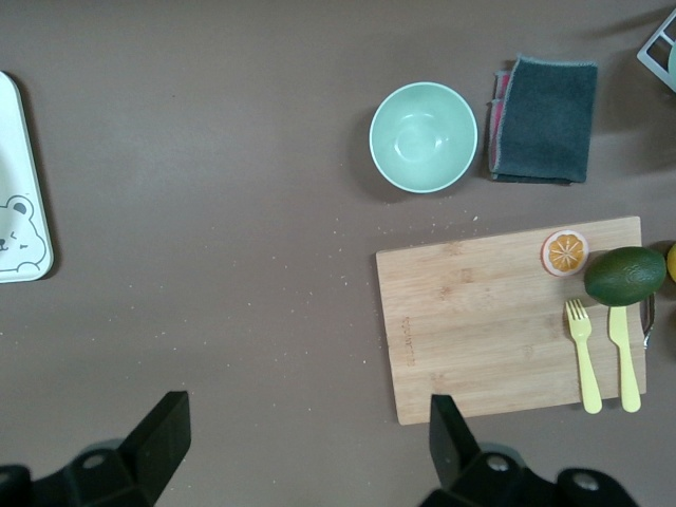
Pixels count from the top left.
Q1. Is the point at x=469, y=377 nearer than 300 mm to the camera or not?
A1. No.

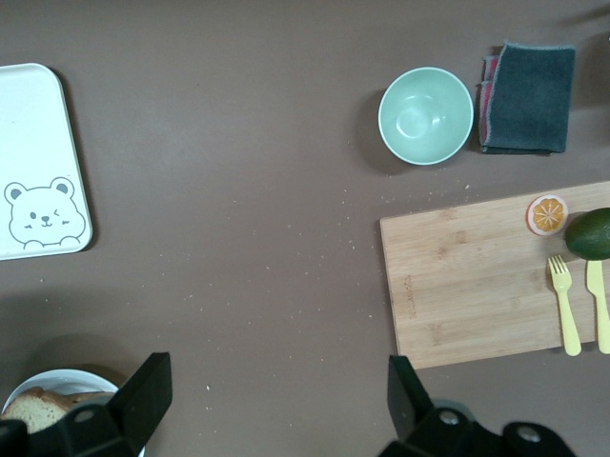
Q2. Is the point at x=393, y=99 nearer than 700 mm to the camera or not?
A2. Yes.

